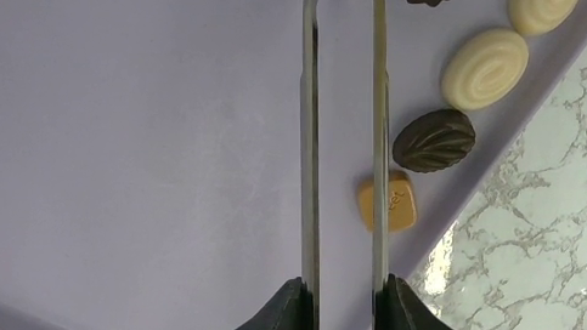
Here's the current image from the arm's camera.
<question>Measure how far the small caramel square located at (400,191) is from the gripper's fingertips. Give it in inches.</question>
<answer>3.1 in</answer>
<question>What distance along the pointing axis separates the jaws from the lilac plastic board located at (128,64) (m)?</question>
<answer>0.096 m</answer>
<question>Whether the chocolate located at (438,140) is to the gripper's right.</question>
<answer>yes</answer>
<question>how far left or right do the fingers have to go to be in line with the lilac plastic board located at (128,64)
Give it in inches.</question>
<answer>left by 3.5 in</answer>
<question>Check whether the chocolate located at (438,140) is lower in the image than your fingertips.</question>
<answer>no</answer>
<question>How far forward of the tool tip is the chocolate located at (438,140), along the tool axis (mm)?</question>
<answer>76 mm</answer>
